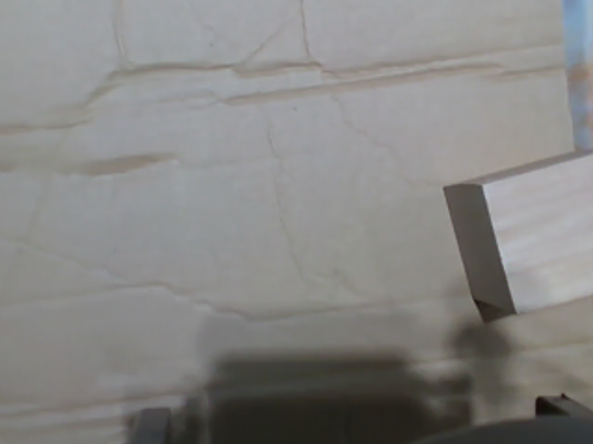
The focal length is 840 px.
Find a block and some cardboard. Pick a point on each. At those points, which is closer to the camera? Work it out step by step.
Block: at (541, 216), depth ≈ 36.3 cm
Cardboard: at (132, 123), depth ≈ 42.1 cm
Depths: 36.3 < 42.1
Answer: block
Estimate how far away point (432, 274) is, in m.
0.421
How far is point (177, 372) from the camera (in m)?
0.423
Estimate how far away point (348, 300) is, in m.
0.422
